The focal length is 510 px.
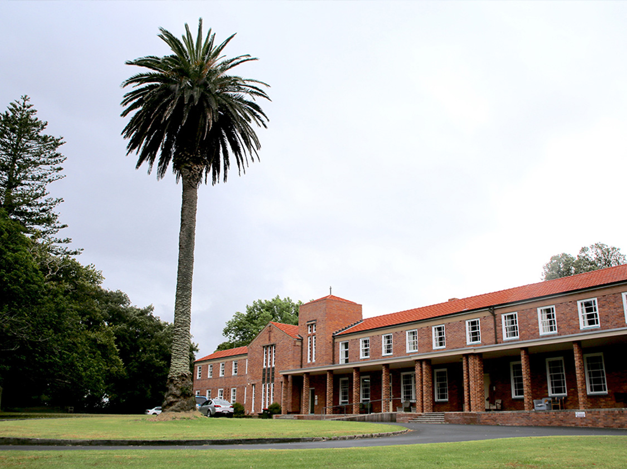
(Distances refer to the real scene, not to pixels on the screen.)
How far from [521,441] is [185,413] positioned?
15388 millimetres

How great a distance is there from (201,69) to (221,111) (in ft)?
7.71

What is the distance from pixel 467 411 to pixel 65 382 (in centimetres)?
2698

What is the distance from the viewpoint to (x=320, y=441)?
1424 centimetres

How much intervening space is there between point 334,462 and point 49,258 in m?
34.6

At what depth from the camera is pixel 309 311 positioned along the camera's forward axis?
42688mm

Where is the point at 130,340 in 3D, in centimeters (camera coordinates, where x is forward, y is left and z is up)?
(5284, 1894, -1096)

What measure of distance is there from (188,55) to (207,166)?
18.8 feet

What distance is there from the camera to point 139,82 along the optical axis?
2545cm

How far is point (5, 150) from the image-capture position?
39.1 meters

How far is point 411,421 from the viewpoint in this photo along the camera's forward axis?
2830cm

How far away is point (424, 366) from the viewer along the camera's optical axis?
30172mm

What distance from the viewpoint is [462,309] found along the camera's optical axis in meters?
31.5

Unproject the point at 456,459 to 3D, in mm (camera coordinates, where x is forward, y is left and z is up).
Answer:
(8562, -2387, -3763)

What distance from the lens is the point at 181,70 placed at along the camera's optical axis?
2520 cm

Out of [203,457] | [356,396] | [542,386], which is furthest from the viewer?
[356,396]

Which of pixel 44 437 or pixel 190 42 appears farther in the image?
pixel 190 42

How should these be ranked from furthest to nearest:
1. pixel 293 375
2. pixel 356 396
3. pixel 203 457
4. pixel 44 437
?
pixel 293 375 → pixel 356 396 → pixel 44 437 → pixel 203 457

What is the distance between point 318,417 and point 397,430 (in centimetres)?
1758

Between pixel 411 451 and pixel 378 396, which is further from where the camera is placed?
pixel 378 396

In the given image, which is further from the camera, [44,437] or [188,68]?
[188,68]

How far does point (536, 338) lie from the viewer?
27688 mm

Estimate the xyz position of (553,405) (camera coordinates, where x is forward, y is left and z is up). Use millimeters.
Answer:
(26312, -12323, -8784)
